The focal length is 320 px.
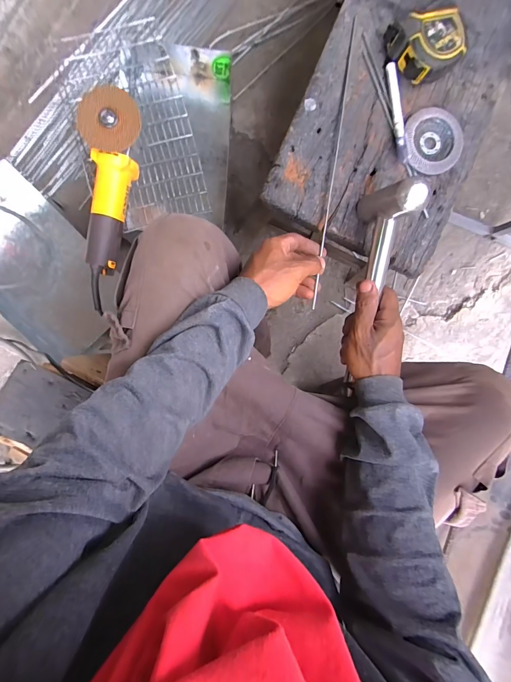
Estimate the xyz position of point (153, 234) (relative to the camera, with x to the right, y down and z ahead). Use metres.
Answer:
(-0.114, -0.119, 0.353)

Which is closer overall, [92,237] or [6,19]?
[92,237]

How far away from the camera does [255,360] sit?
0.388 metres

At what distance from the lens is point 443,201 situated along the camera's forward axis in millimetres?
426

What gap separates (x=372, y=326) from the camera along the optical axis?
0.368 metres

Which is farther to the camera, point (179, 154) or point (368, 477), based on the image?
point (179, 154)

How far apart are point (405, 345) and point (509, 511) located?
409 millimetres

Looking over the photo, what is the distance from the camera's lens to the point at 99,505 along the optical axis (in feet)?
0.786

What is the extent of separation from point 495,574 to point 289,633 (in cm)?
63.6

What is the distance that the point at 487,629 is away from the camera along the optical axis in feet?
1.910

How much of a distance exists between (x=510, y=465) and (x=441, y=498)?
0.407 metres

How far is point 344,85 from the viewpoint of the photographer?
40.6 cm

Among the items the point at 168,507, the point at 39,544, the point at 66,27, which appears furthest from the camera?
the point at 66,27

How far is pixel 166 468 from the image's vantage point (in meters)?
0.312

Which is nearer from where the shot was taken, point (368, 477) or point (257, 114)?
point (368, 477)

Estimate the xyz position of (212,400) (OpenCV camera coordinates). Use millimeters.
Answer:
(-46, 64, 337)

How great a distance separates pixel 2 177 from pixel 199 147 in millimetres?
393

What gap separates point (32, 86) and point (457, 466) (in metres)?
1.149

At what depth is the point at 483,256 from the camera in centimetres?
85.1

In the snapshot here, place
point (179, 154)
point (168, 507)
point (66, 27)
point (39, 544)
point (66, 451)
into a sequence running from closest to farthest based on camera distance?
point (39, 544) → point (66, 451) → point (168, 507) → point (179, 154) → point (66, 27)

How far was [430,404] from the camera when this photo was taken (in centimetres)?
37.9

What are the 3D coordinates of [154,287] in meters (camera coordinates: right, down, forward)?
(-0.109, -0.058, 0.342)

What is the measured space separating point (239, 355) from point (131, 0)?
965 millimetres
